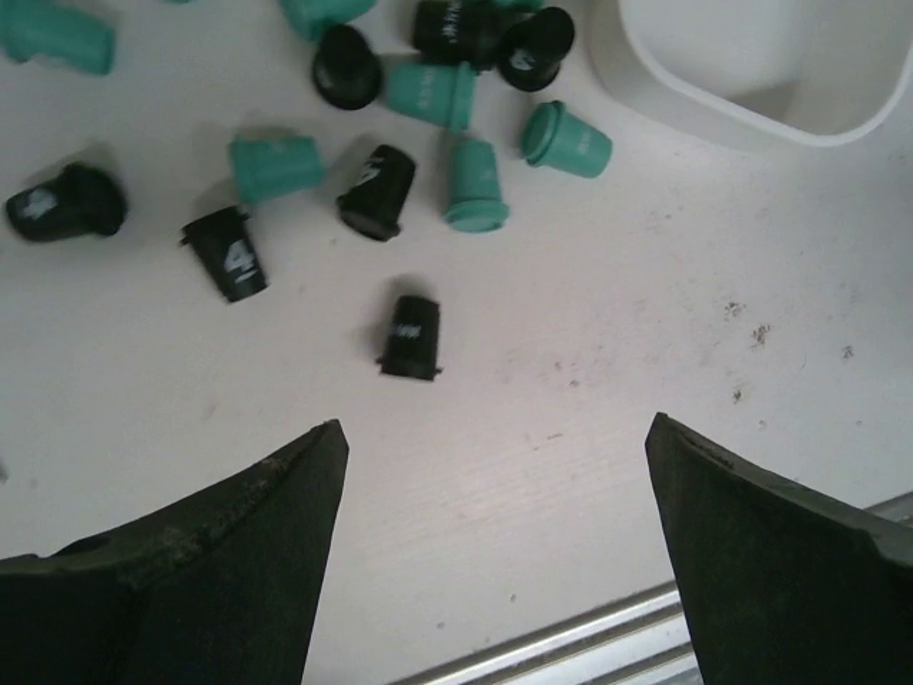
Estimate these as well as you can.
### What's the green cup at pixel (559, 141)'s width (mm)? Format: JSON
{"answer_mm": 27}

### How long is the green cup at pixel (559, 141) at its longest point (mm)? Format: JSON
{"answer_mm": 49}

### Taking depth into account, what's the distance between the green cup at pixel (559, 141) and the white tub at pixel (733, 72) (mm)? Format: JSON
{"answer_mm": 134}

